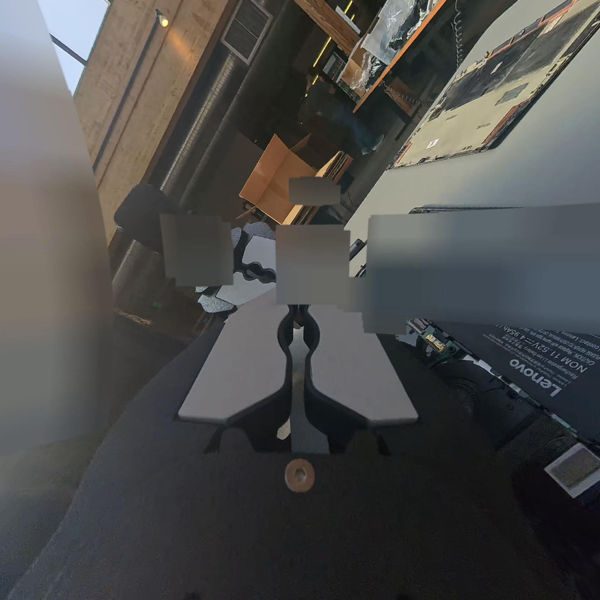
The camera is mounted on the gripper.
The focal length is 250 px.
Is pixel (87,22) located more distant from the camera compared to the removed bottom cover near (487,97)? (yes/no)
yes
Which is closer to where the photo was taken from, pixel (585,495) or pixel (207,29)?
Looks like pixel (585,495).
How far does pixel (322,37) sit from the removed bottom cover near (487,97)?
Approximately 20.1 ft.
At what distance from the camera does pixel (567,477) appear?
Depth: 0.3 ft.
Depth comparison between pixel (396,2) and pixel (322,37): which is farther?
Pixel (322,37), by depth.
